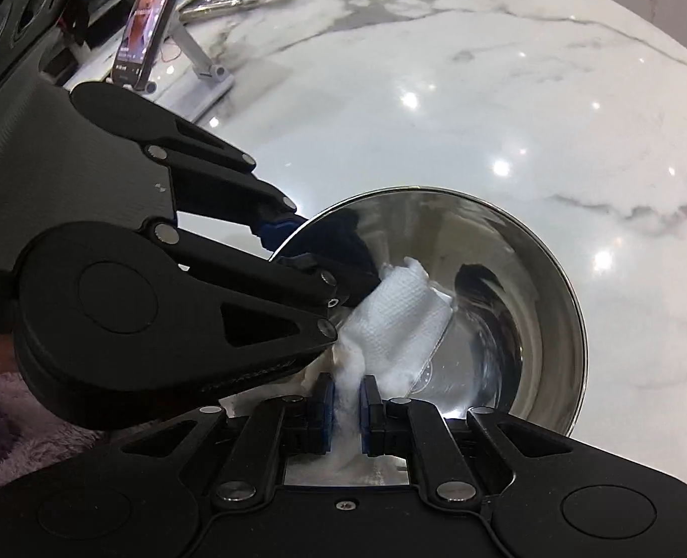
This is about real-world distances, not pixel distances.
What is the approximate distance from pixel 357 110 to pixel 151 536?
0.270 metres

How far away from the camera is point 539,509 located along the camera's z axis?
0.149ft

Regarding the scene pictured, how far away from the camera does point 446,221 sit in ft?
0.453

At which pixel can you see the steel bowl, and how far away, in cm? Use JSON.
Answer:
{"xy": [540, 318], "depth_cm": 12.4}

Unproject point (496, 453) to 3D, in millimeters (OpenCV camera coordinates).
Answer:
(31, 35, 65)

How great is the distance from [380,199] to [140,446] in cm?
11.1

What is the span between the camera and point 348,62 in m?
0.278

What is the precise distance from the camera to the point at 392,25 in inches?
11.36

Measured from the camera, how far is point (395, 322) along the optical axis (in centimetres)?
13.7

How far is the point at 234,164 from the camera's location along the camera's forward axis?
0.447ft

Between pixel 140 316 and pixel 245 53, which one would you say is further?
pixel 245 53

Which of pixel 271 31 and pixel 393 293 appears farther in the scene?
pixel 271 31

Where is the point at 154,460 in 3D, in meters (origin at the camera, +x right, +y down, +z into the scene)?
(-0.036, 0.034, 0.058)

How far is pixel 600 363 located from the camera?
0.525ft

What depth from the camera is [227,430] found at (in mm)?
84

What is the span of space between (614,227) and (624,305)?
0.163ft

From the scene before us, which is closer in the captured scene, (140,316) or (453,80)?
(140,316)

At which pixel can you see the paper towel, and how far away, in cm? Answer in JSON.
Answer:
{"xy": [399, 327], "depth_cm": 13.7}

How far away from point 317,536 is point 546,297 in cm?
11.2
